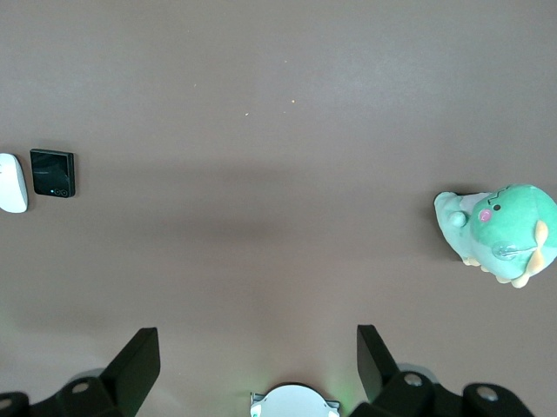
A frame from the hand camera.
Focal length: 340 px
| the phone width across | 7.8 cm |
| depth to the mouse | 61.2 cm |
